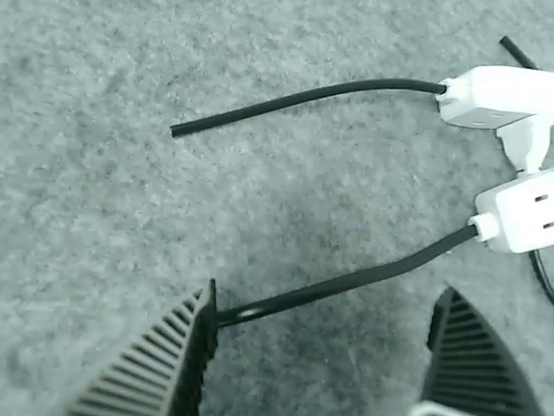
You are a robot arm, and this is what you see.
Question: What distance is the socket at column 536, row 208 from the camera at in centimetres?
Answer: Around 18.6 cm.

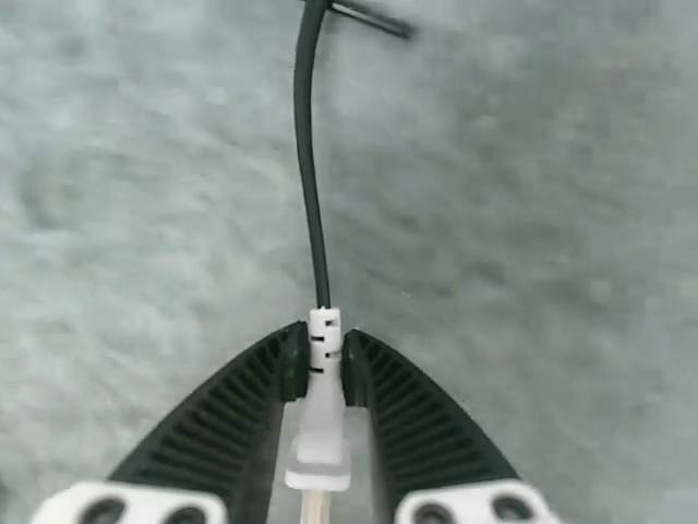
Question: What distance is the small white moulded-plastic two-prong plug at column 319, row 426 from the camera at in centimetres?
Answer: Around 12.6 cm.

